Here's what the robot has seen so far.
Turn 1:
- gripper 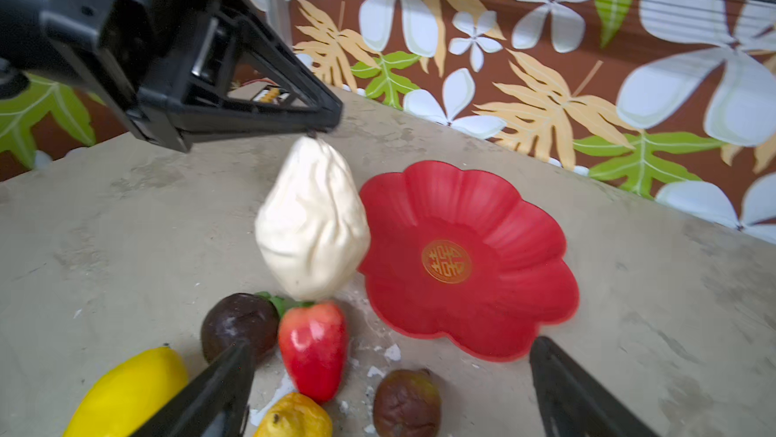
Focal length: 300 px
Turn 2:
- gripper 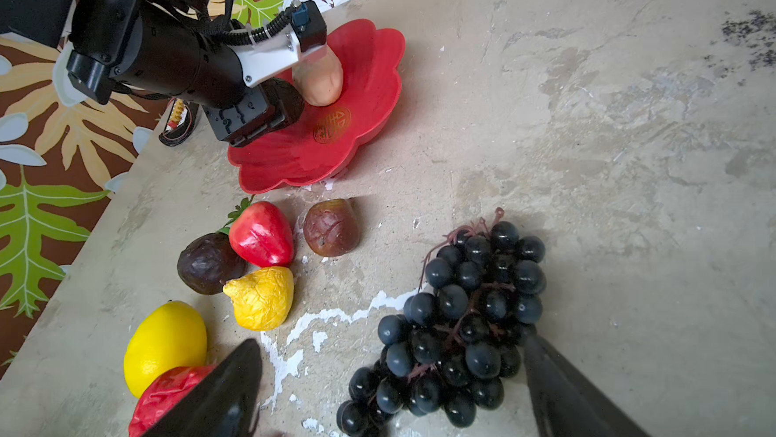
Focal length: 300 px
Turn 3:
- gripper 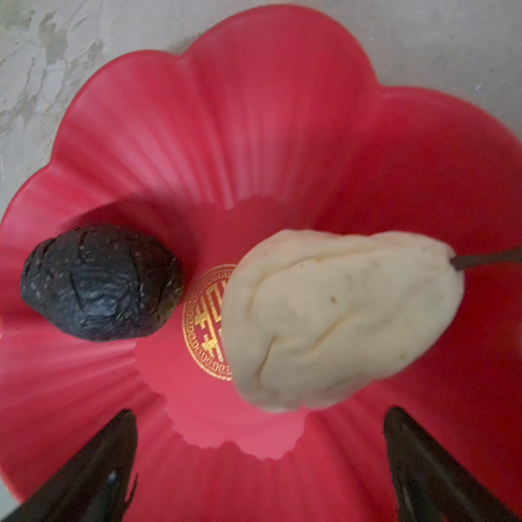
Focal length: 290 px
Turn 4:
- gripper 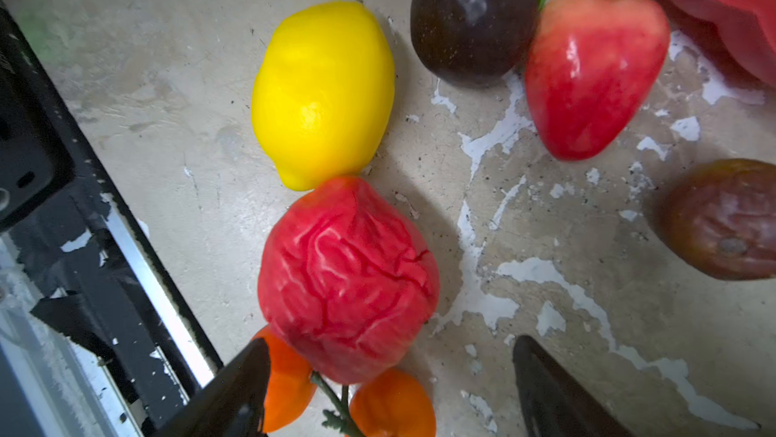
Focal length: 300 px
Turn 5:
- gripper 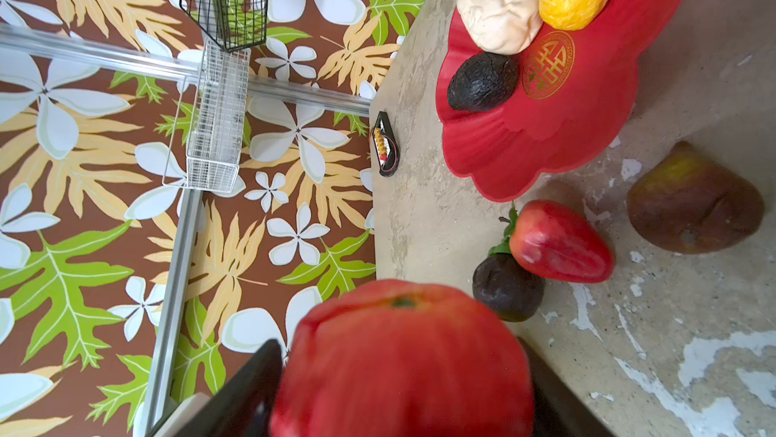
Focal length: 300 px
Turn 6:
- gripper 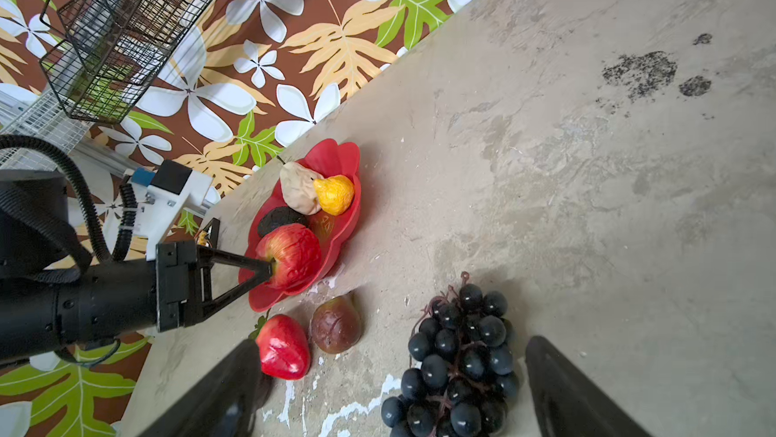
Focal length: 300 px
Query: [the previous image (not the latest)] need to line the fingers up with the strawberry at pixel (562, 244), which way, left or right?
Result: right
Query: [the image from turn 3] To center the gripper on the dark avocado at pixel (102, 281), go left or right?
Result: left
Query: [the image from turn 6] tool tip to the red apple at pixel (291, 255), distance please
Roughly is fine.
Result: about 0.26 metres
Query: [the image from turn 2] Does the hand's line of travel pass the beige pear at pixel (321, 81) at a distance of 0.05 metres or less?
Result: no
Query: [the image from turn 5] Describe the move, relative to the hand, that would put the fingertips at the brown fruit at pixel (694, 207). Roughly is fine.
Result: 0.16 metres right, 0.01 metres up, 0.07 metres forward
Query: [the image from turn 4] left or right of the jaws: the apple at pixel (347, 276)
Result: left
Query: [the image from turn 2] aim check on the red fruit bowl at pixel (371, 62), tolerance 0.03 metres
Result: no
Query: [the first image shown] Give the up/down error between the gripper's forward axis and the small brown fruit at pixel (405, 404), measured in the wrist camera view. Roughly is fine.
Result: 0.14 metres down
